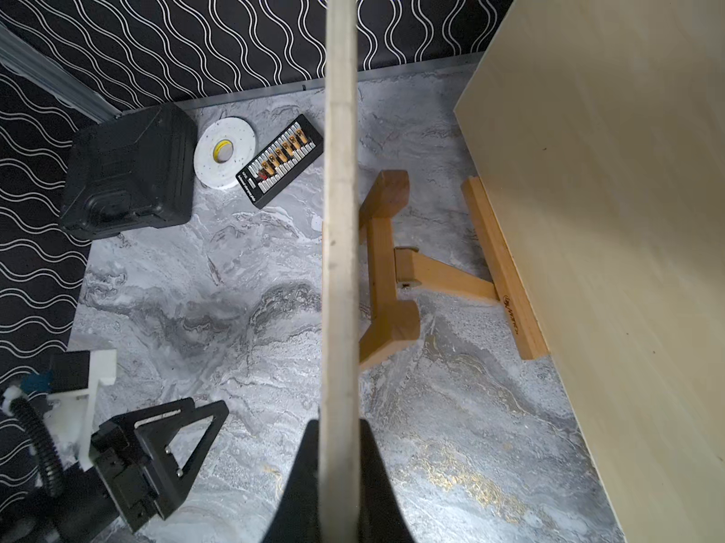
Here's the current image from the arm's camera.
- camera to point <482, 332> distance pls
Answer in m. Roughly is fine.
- 0.38 m.
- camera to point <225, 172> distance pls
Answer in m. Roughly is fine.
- 0.50 m.
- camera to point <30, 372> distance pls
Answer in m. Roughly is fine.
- 0.50 m.
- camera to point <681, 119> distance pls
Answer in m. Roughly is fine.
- 0.17 m.
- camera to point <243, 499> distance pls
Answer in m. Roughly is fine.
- 0.39 m.
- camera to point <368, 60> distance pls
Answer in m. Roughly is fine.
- 0.49 m.
